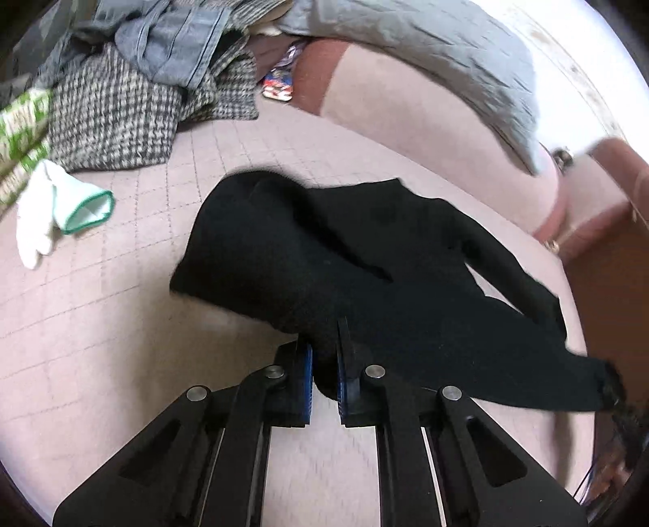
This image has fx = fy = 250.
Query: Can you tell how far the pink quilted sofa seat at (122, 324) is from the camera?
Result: ~13.2 centimeters
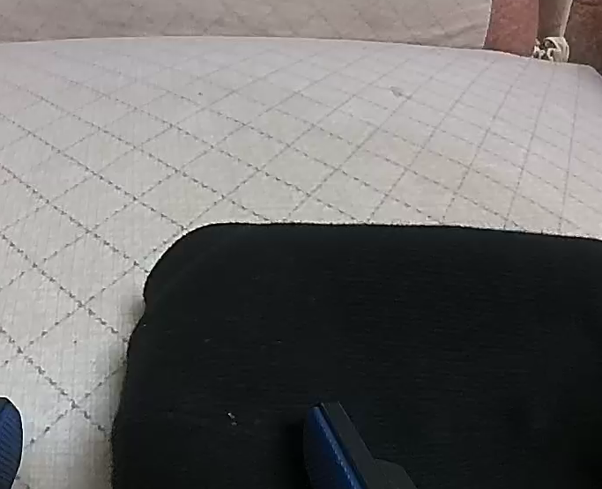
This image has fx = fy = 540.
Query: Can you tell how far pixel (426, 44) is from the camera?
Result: ~59.6 centimeters
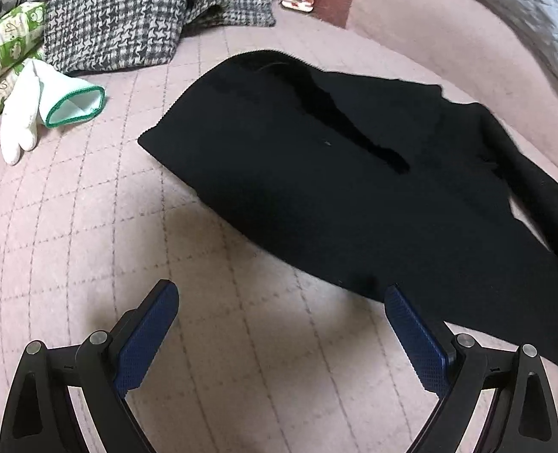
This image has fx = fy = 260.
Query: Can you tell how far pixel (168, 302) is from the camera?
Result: ~10.1 centimeters
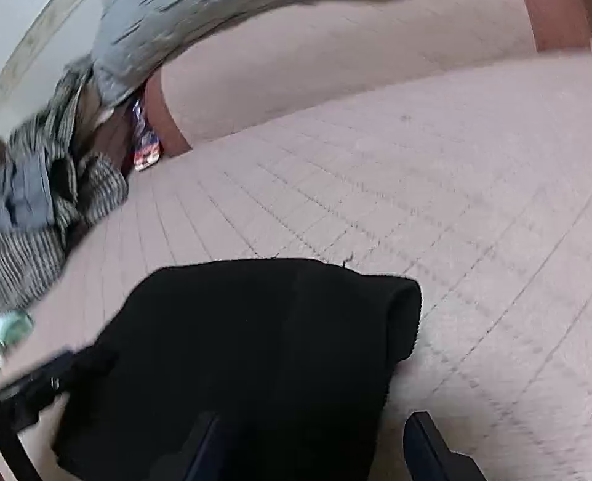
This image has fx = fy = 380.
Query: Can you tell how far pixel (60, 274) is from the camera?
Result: ~53.9 centimeters
